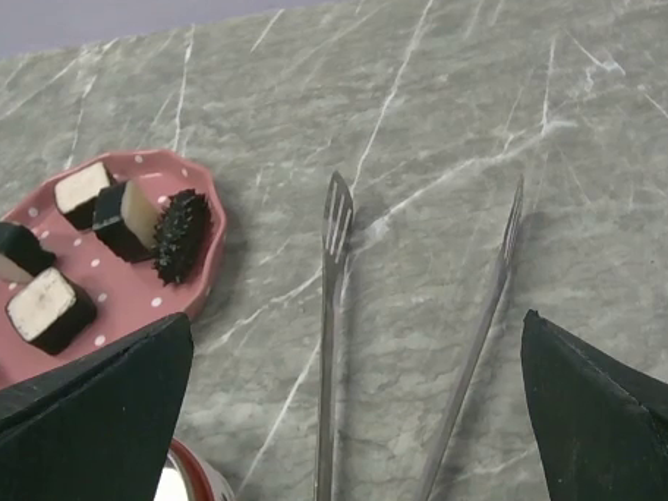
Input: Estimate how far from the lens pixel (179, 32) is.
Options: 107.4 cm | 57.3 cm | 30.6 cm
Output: 57.3 cm
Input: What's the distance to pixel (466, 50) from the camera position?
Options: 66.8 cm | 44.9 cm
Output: 44.9 cm
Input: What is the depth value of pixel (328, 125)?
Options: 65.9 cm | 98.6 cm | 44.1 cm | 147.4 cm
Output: 44.1 cm
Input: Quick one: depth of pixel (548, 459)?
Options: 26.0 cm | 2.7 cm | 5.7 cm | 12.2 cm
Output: 12.2 cm
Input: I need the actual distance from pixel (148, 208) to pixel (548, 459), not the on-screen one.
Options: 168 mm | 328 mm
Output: 328 mm
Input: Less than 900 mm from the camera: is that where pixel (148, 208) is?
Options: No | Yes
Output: Yes
